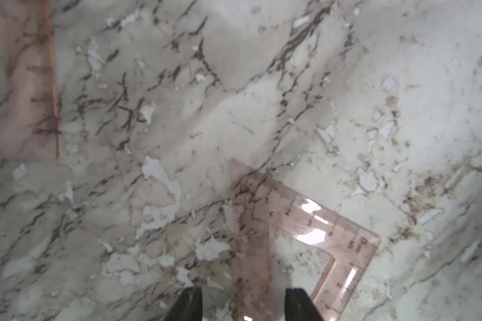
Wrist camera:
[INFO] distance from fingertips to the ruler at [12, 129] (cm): 10
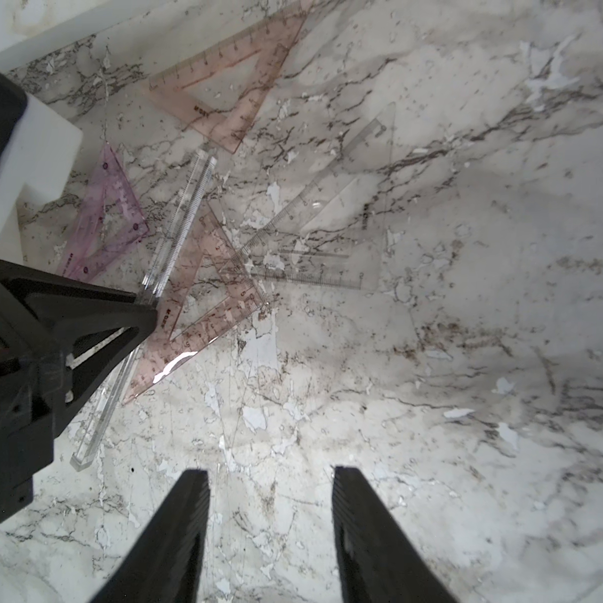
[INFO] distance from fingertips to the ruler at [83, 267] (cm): 20
